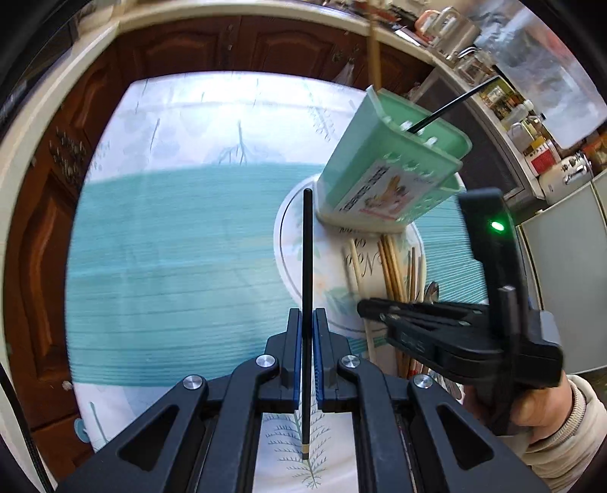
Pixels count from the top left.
what depth is the teal-striped cloth at (171, 258) at
200 millimeters
is the green utensil holder at (391, 175) further away than 300 millimeters from cam
Return a boolean.
False
What depth would a depth sensor at the camera report for the spot at (447, 219)?
336 millimeters
Between the spot at (453, 163) and the spot at (170, 265), which is further from where the shot was taken?
The spot at (170, 265)
How far from the camera would you say the spot at (346, 402) is?
64 millimeters
What's the camera depth reading for the spot at (358, 351)?
224 millimeters
Less than 100 millimeters from the camera: is that where the spot at (206, 193) is? Return a boolean.
False
Using depth, how far is the teal-striped cloth at (171, 258) from the green utensil holder at (391, 175)?
211 millimeters
